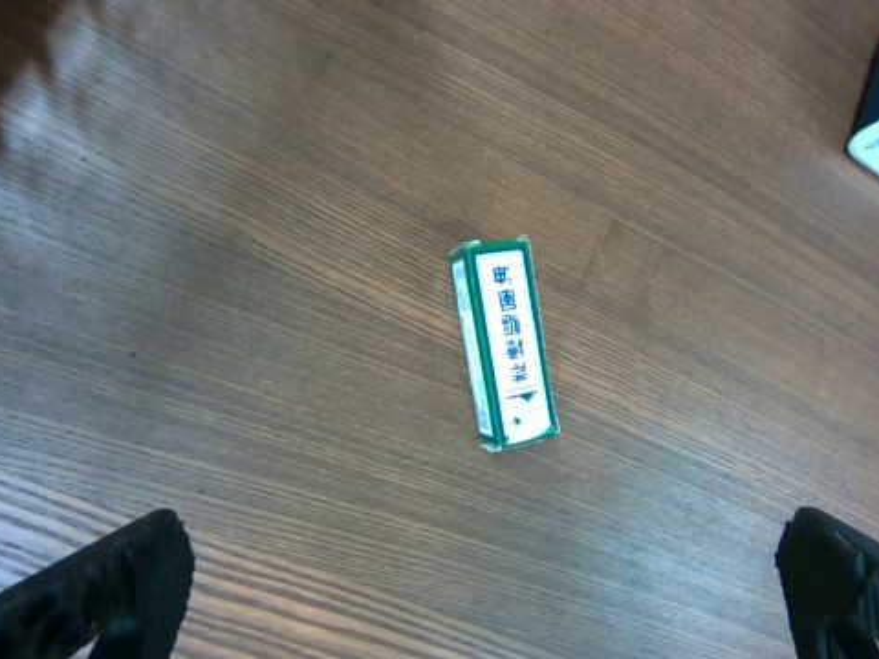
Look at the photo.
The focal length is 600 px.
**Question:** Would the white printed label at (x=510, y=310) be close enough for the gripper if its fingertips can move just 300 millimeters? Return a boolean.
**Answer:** true

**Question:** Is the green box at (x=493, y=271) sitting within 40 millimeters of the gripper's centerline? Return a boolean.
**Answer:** true

